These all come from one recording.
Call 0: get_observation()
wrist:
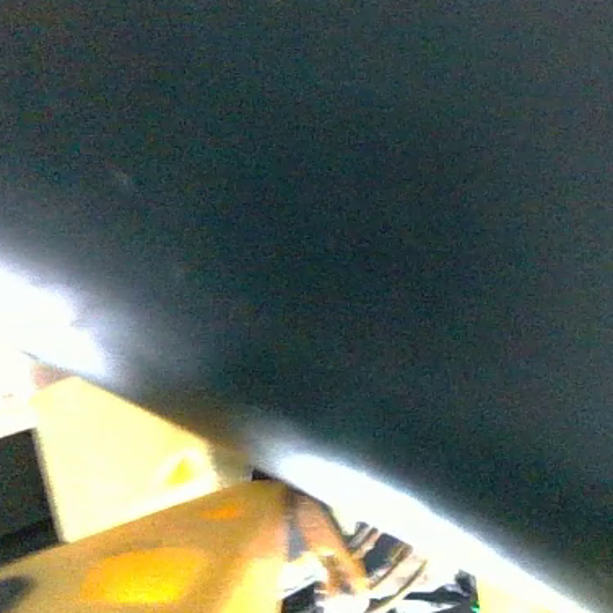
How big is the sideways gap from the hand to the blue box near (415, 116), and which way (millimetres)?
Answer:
right: 3
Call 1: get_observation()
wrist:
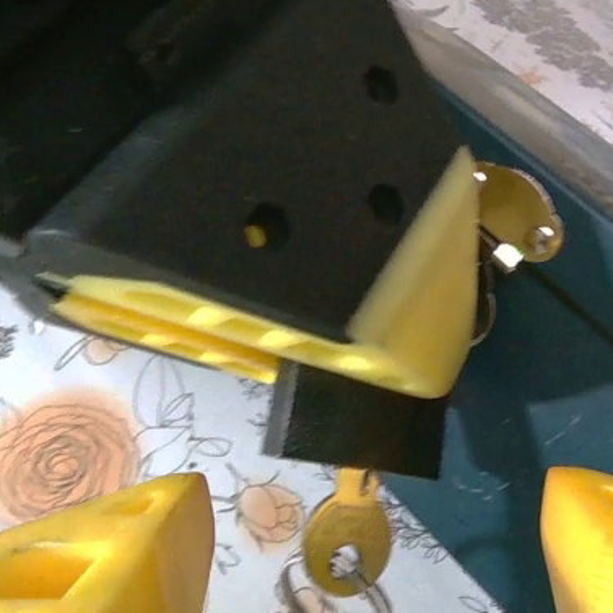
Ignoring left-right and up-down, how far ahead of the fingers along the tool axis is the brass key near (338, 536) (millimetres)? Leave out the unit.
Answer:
7
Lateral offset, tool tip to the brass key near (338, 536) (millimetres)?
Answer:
left: 6
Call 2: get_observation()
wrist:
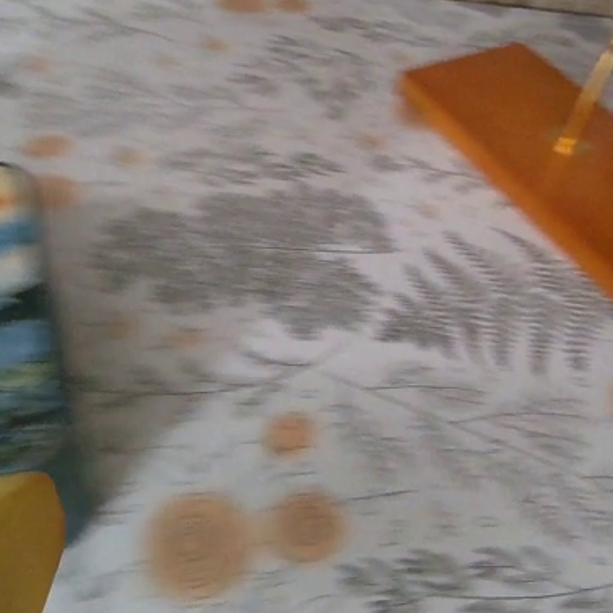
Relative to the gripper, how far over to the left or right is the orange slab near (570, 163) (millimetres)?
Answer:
right: 127
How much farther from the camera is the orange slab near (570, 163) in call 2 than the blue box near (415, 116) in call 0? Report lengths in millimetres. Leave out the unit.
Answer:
337
